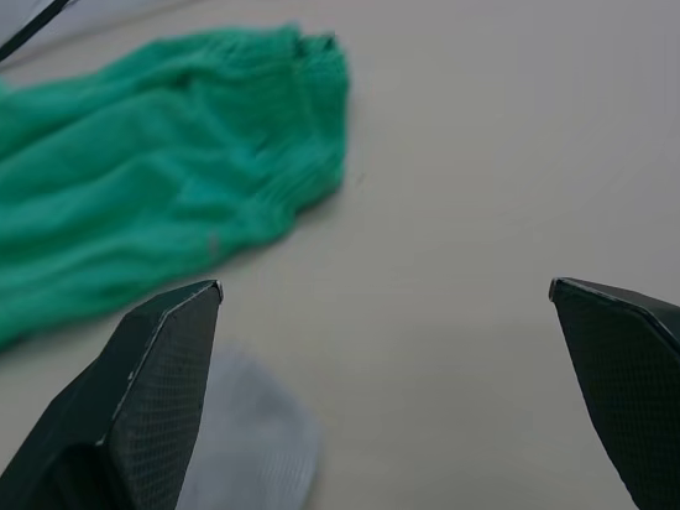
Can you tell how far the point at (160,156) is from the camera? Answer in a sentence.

The range from the camera to the point at (160,156) is 25.0 cm.

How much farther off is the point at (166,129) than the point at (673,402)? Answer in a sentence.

The point at (166,129) is farther from the camera than the point at (673,402) by 19.1 cm.

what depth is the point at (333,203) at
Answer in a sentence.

Along the camera's viewing axis, the point at (333,203) is 22.8 cm out.

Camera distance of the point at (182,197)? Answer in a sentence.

The camera sees the point at (182,197) at a depth of 23.8 cm.

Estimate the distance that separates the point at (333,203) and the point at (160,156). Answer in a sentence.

The point at (160,156) lies at a distance from the point at (333,203) of about 9.6 cm.

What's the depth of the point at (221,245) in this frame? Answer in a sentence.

The point at (221,245) sits 21.5 cm from the camera.

